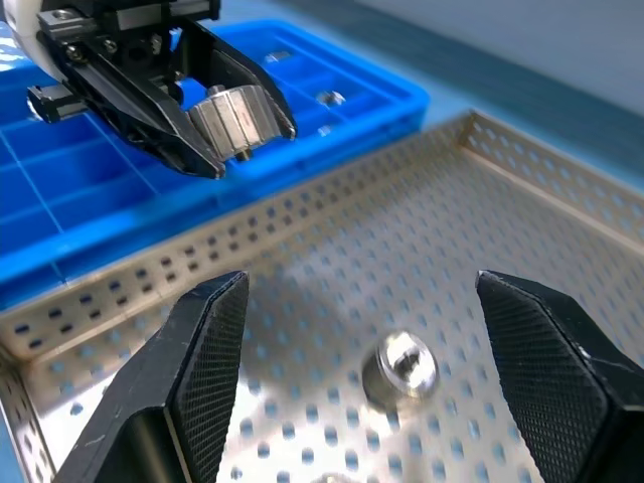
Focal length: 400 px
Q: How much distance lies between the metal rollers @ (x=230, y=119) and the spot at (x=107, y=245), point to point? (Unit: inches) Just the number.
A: 4
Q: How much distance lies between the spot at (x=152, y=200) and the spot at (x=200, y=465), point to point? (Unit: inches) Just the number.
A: 7
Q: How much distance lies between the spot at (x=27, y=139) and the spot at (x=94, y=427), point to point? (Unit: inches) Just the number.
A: 13
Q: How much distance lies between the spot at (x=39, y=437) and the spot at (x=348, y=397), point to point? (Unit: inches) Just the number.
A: 6
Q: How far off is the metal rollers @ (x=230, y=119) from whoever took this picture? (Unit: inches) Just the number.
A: 5
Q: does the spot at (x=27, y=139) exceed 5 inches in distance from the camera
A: Yep.
